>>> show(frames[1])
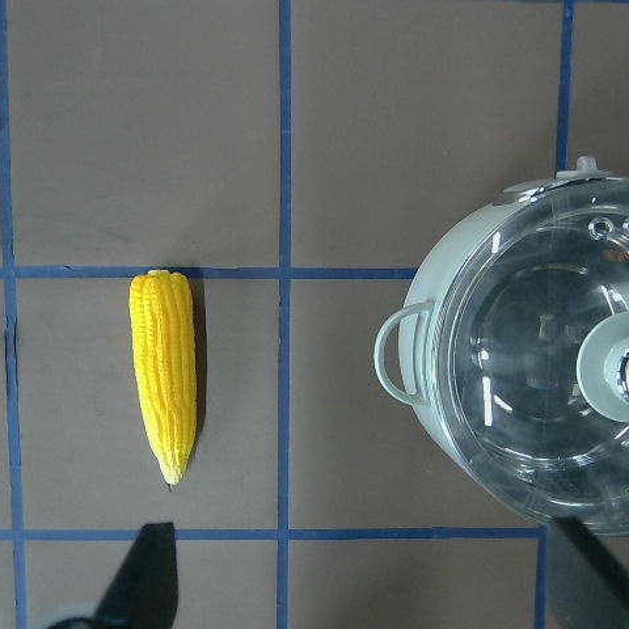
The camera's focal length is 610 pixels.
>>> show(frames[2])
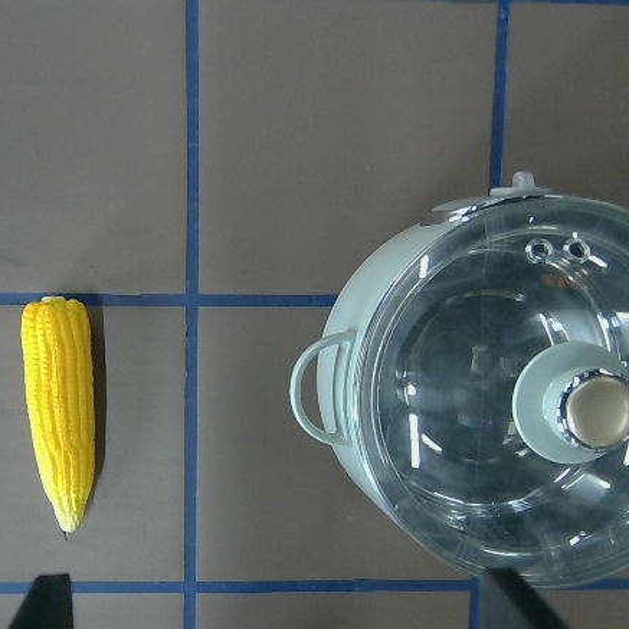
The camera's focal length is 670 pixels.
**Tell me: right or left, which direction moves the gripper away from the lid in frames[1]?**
left

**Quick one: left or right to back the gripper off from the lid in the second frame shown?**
left

